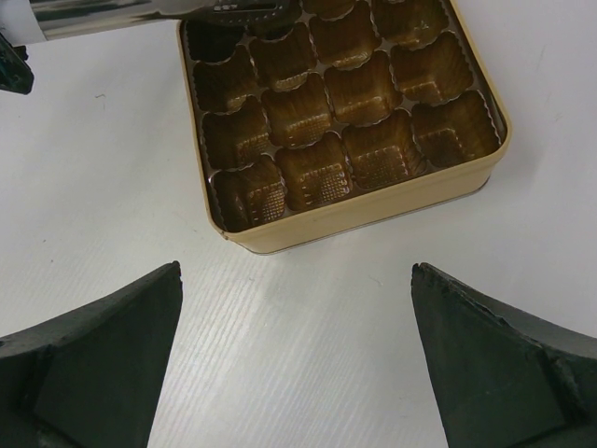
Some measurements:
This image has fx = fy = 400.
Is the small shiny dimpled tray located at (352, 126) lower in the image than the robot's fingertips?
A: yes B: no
B
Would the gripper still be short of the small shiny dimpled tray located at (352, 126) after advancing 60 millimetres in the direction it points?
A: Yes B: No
A
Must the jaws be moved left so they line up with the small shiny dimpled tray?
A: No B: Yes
A
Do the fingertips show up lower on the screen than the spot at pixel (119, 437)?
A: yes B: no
B
